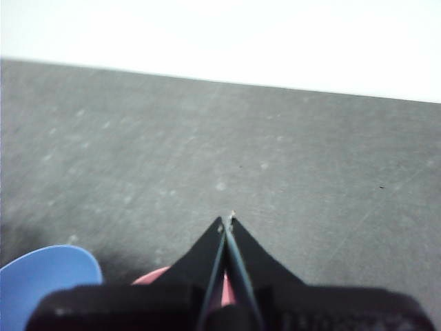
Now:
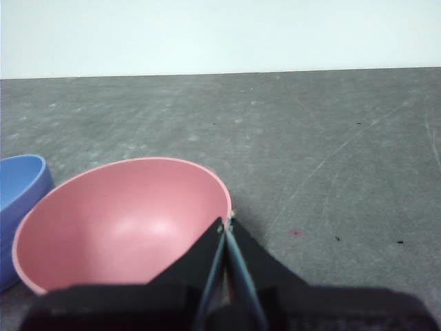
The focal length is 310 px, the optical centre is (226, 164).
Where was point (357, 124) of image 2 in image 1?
[380, 188]
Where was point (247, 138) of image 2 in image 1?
[273, 194]
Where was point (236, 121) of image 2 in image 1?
[262, 166]
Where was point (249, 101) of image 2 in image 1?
[276, 136]
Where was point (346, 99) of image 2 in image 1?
[372, 147]
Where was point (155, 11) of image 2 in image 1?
[185, 15]
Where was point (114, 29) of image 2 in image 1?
[140, 28]
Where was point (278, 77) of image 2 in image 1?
[305, 99]
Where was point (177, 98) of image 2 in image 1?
[203, 121]
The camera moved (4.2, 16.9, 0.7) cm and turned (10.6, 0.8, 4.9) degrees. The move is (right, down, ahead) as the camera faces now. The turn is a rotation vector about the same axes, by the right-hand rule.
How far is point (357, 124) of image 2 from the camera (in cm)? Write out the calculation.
Match in image 1: (380, 188)
Lens distortion: small
Without the rotation = (380, 188) rotated by (-10.6, -0.8, -4.9) degrees = (383, 233)
Disparity in y = 233 - 124 = 109 px
Pixels from centre = 233 - 164 = 69 px
Depth = (focal length * move down - pixels from centre * move ahead) / disparity = (310 * 16.9 - 69 * 0.7) / 109 = (5239 - 48.3) / 109 = 5190.7 / 109 = 47.6 cm
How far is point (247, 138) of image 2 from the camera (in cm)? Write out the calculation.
Match in image 1: (273, 194)
Lens distortion: small
Without the rotation = (273, 194) rotated by (-10.6, -0.8, -4.9) degrees = (275, 249)
Disparity in y = 249 - 138 = 111 px
Pixels from centre = 249 - 164 = 85 px
Depth = (focal length * move down - pixels from centre * move ahead) / disparity = (310 * 16.9 - 85 * 0.7) / 111 = (5239 - 59.5) / 111 = 5179.5 / 111 = 46.7 cm
